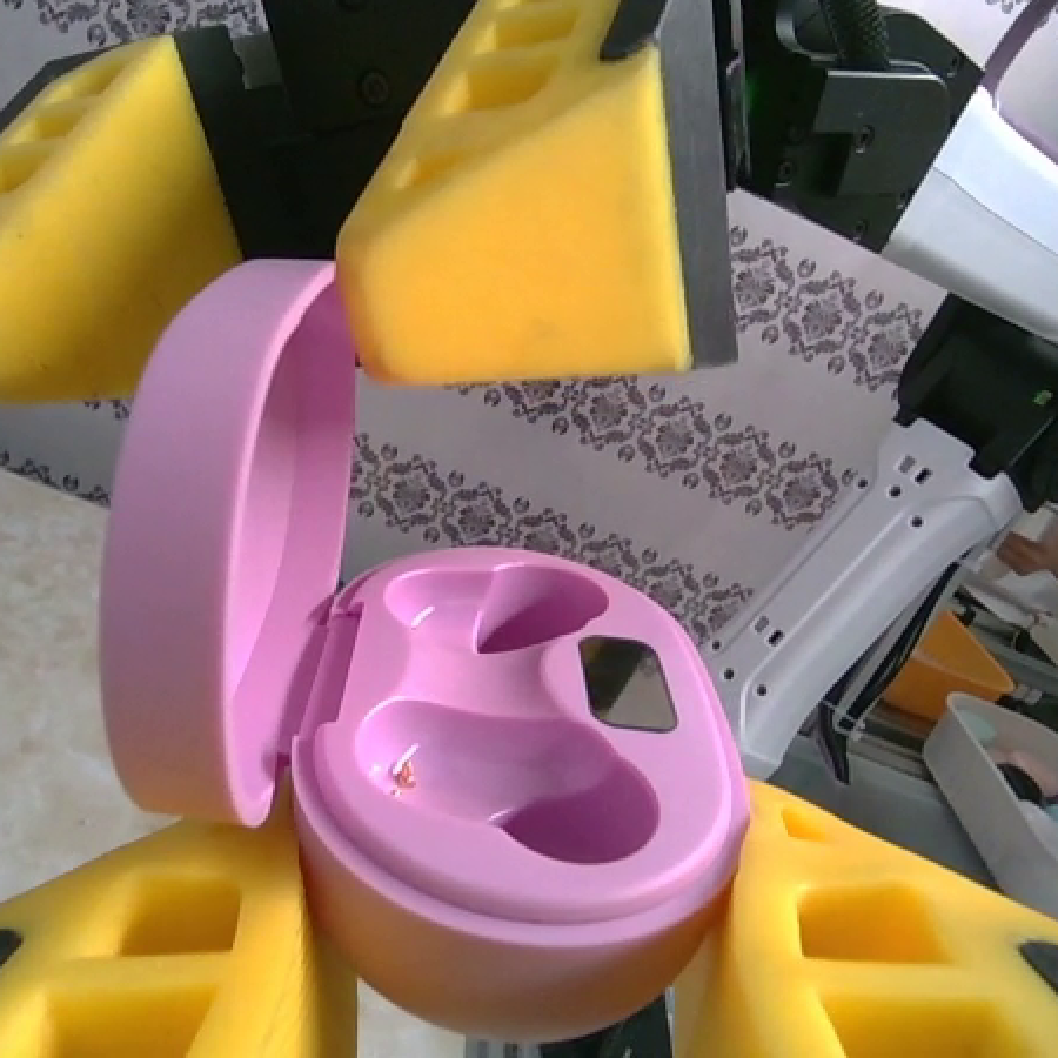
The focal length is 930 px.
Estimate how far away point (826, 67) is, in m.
0.23
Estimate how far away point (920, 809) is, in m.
0.80
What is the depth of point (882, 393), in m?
0.73
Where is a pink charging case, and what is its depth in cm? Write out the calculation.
Position in the image: (520, 859)
Opposite edges: (127, 425), (668, 981)
Span in the image = sqrt((668 - 127)^2 + (981 - 425)^2) = 776 px
True span: about 5.7 cm
Distance = focal length * true span / span in the image = 930 * 5.7 / 776 = 6.8 cm
